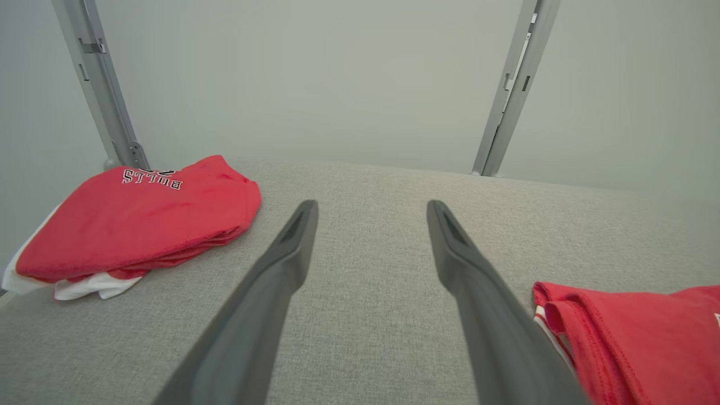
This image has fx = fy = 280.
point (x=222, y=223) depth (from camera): 26.0 cm
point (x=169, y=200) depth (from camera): 28.1 cm
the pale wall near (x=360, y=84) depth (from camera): 66.9 cm
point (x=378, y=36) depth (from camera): 61.3 cm
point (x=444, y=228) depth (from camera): 8.9 cm
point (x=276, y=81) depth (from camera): 67.8 cm
